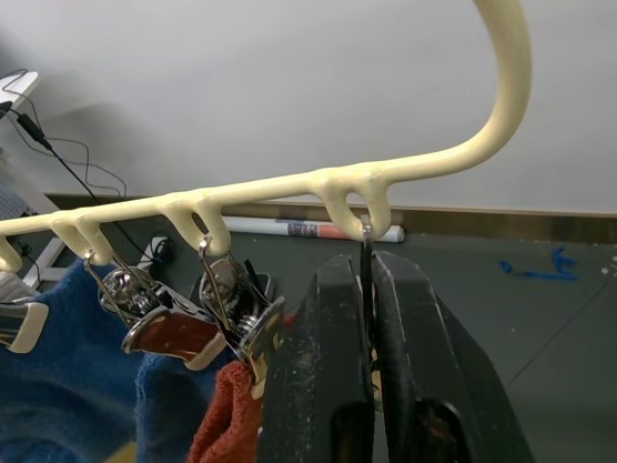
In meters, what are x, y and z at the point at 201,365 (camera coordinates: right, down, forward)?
(-0.031, 0.039, 0.129)

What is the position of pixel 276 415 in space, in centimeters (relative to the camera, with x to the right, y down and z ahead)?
(-0.4, 2.6, 6.1)

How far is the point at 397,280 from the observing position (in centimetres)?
8.2

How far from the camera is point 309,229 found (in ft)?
3.966

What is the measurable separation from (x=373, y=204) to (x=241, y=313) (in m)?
0.047

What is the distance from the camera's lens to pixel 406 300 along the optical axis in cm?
7.6

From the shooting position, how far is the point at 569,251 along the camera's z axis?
39.25 inches

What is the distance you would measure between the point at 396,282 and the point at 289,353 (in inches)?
0.98

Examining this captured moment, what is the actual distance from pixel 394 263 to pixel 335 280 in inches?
0.56

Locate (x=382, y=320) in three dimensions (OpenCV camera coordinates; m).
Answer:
(0.014, 0.016, 0.080)

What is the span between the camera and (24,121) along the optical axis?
0.963m

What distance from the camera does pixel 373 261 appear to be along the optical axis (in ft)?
0.315

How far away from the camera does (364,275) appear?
0.096m

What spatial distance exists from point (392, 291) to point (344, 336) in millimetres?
15

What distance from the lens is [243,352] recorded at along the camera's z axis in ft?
0.376

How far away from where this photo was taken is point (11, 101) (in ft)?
3.134
